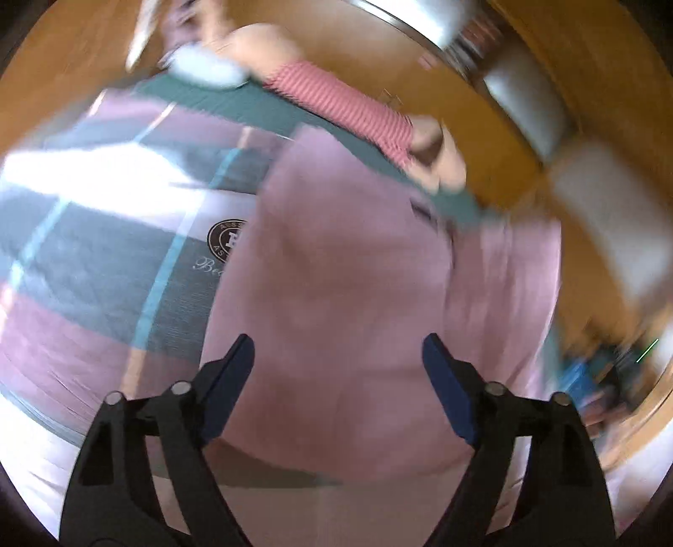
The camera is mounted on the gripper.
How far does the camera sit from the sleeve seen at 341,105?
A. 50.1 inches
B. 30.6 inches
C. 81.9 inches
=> B. 30.6 inches
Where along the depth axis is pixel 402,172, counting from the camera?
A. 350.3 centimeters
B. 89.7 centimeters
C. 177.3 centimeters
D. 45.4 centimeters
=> B. 89.7 centimeters
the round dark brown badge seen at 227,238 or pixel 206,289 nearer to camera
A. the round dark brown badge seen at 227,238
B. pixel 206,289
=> B. pixel 206,289
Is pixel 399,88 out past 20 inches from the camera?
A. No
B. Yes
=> B. Yes
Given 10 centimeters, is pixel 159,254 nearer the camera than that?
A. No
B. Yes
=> A. No
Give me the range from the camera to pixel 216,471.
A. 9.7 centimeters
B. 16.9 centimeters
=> B. 16.9 centimeters
